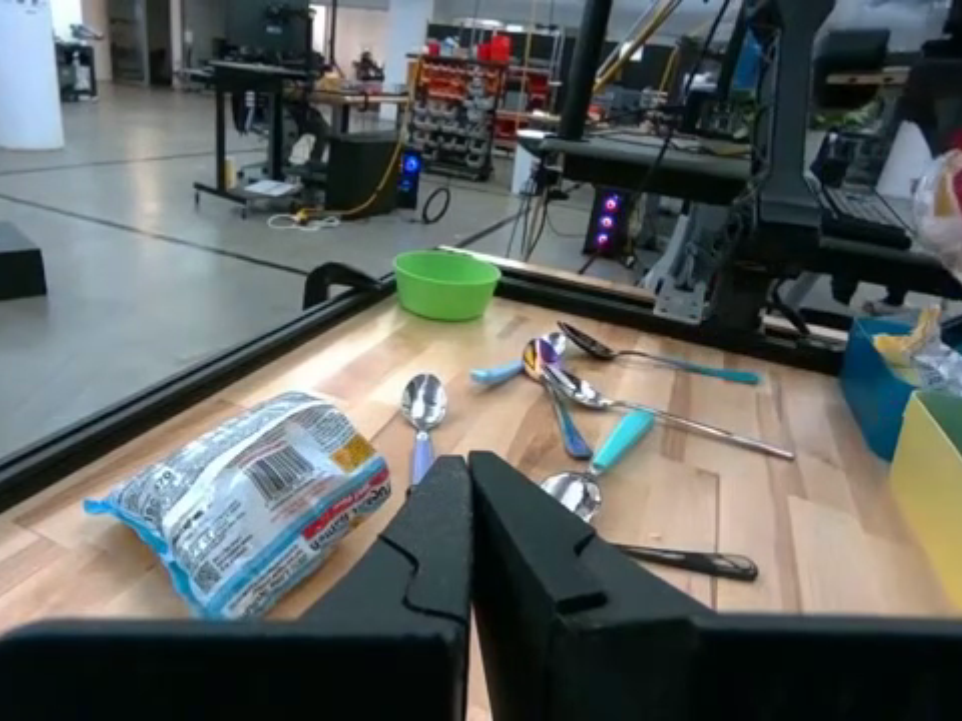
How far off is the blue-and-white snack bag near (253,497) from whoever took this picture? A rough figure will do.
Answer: Around 12 inches.
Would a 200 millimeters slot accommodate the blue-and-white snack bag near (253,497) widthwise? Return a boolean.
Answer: True
